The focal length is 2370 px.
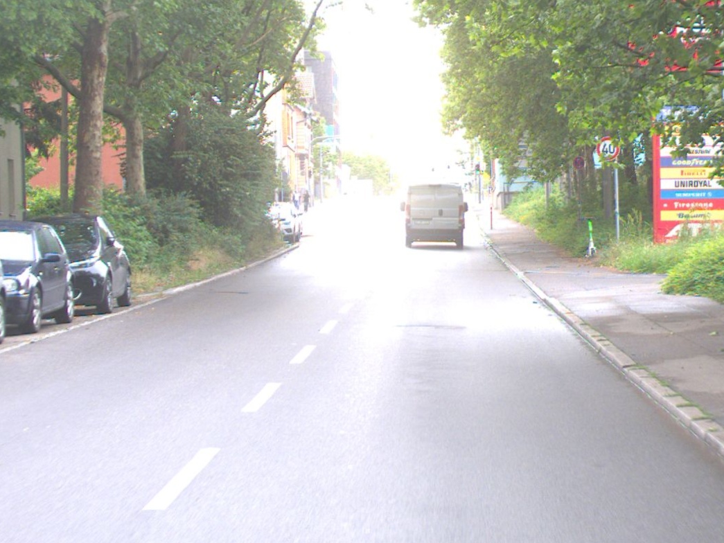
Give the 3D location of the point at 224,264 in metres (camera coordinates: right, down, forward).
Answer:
(-3.01, -0.16, 52.13)

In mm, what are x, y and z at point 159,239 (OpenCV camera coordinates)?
(-3835, -596, 45103)

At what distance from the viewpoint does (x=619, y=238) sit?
64.4m

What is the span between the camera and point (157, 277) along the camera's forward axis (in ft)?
143

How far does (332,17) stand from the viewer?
77.5 m

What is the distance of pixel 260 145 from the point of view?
61.8 metres

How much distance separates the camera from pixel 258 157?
6127 centimetres

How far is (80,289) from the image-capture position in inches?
1290

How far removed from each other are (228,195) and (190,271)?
1381cm

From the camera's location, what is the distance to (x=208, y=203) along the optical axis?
51.4 metres

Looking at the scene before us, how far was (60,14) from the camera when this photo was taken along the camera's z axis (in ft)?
128

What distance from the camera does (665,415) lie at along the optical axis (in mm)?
18020

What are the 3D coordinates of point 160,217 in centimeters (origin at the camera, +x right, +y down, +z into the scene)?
(-384, -104, 4547)

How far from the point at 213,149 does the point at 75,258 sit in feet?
96.0

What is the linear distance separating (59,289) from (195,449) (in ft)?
52.3

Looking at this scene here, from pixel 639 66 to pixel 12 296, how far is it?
36.5ft
